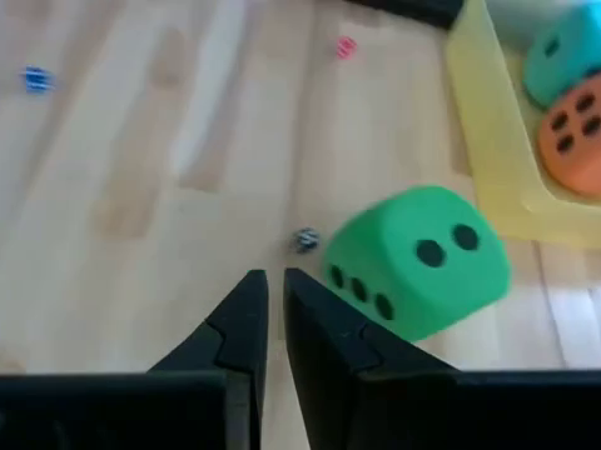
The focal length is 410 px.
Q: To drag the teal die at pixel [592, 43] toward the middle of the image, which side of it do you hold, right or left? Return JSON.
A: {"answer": "left"}
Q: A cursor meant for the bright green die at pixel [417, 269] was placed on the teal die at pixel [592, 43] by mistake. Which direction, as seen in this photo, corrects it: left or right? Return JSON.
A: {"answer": "left"}
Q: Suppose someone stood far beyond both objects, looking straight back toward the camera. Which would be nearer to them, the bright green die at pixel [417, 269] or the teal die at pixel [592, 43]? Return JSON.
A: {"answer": "the teal die"}
